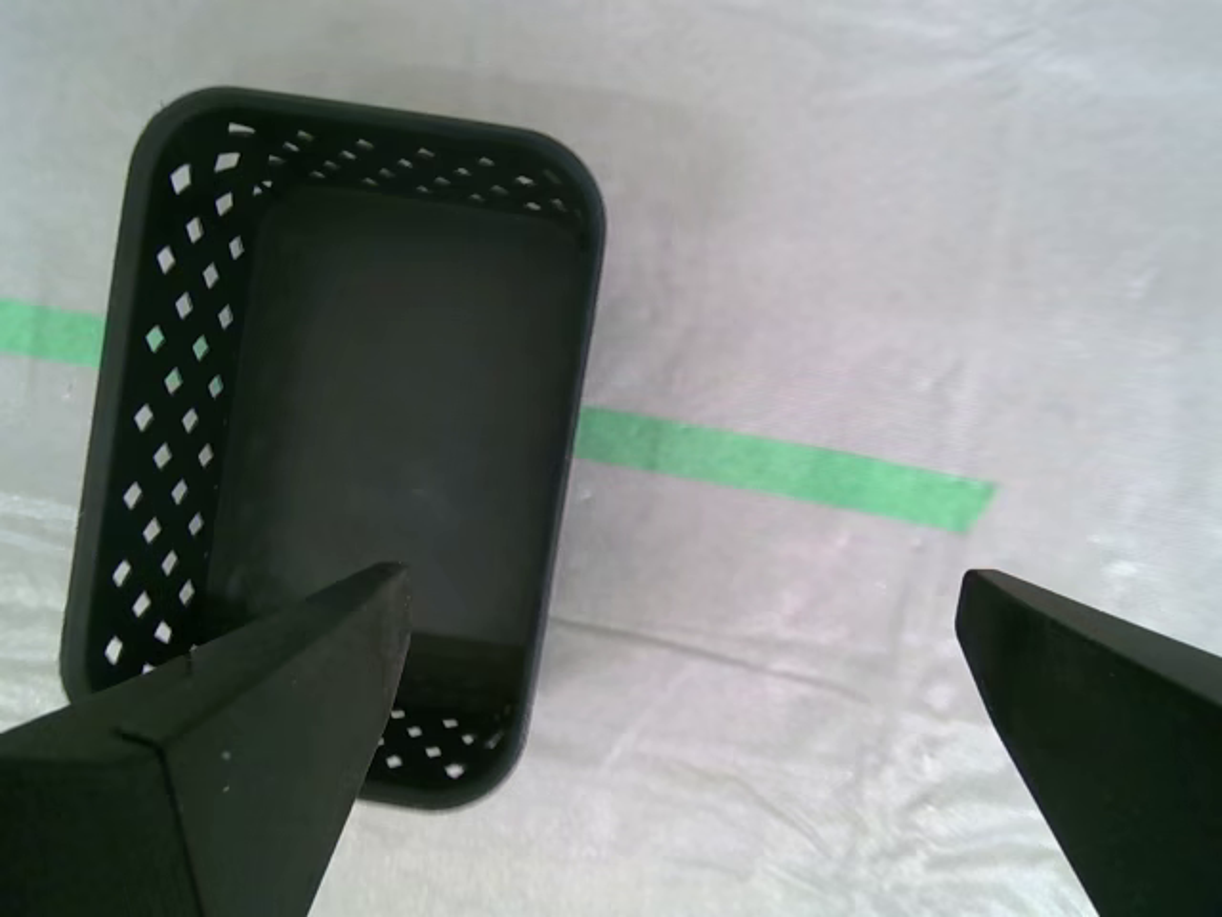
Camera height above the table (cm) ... 26.2
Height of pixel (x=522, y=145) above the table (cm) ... 5.6
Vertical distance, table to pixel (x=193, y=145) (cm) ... 4.7
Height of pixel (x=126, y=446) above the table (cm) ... 5.1
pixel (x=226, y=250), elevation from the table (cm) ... 1.7
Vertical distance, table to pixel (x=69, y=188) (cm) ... 0.0
